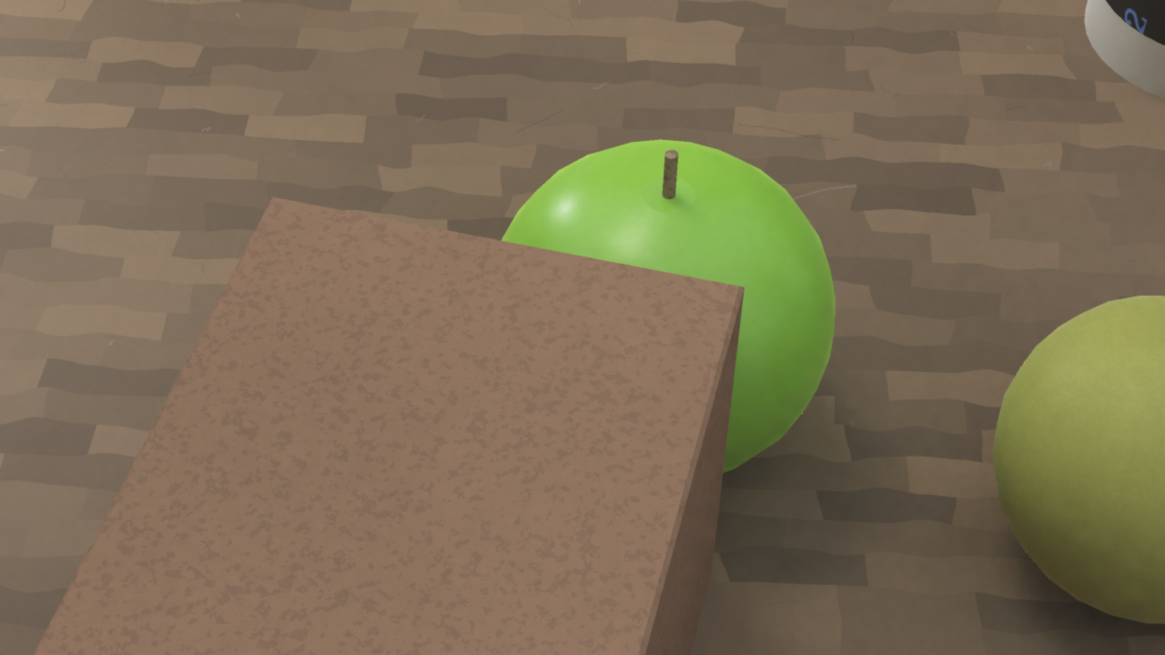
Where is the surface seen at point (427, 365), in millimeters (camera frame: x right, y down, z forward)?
(-25, 6, 314)

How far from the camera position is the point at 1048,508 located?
356 mm

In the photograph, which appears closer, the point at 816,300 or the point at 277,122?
the point at 816,300

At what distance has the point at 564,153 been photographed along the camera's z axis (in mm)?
470

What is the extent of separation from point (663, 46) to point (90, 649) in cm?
26.5

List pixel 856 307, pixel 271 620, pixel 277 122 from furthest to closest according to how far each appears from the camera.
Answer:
1. pixel 277 122
2. pixel 856 307
3. pixel 271 620

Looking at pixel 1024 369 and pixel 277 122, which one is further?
pixel 277 122

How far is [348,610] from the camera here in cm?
28.2

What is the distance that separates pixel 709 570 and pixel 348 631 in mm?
116

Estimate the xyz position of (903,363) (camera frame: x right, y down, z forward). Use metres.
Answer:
(0.069, 0.008, 0.426)

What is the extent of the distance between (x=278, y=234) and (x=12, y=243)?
13.6cm

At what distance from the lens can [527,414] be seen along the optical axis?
1.008 ft

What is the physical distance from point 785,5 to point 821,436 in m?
0.14

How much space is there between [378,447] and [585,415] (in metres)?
0.03

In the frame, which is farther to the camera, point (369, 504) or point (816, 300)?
point (816, 300)

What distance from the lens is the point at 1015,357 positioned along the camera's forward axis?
428 millimetres

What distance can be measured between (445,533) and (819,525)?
125 mm

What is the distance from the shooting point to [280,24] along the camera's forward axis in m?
0.50

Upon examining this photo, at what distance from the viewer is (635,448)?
11.93 inches

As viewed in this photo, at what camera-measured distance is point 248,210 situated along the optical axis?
454mm

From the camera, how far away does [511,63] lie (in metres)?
0.49

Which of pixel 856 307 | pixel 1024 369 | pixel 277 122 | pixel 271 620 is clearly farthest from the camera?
pixel 277 122

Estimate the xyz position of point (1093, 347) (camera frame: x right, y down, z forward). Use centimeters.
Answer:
(9.3, 0.4, 35.8)
